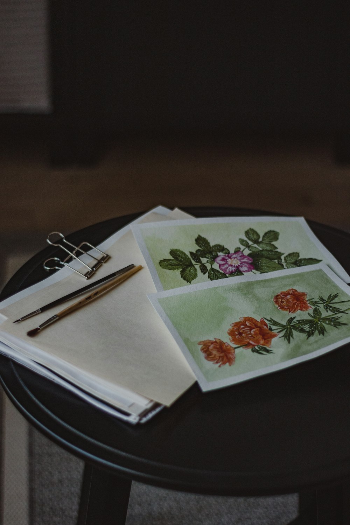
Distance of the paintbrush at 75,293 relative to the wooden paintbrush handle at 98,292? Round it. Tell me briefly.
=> Close to 3 cm.
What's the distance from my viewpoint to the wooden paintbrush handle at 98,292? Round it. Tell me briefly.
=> Roughly 88 cm.
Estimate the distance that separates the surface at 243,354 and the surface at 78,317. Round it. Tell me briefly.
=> Around 19 cm, point to point.
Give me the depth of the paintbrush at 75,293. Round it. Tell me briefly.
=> The depth is 87 cm.
